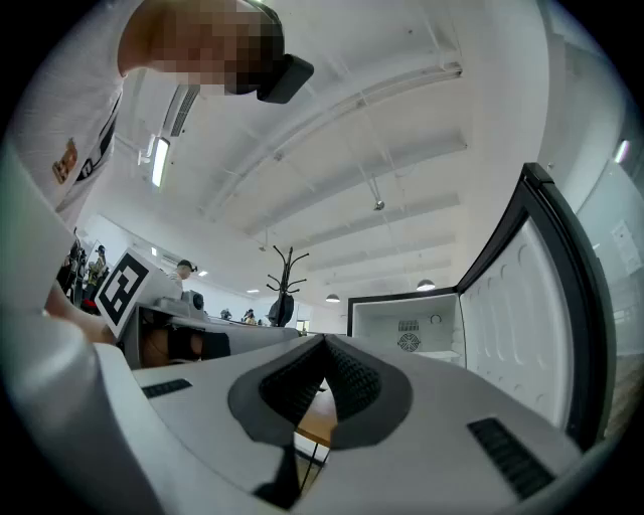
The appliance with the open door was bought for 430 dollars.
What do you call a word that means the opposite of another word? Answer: An antonym
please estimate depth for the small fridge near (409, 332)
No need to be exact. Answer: The camera is separated from the small fridge near (409, 332) by 0.7 m.
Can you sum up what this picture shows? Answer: A fisheye view from a gripper shows an open white compartment with a black-edged door, a person leaning in at the upper left, and a bright white room with a coat stand in the background.
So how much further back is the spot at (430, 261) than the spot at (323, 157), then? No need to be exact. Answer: The distance from the camera to the spot at (430, 261) exceeds that to the spot at (323, 157) by 2.4 m.
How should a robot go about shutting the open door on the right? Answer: Push it gently along its hinge arc until it closes, keeping the gripper clear of the gap.
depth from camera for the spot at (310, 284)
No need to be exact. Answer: The z-distance from the camera to the spot at (310, 284) is 6.8 m.
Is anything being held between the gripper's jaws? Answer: No, the gripper doesn't appear to be holding anything.
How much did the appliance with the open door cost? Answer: It cost 430 dollars.
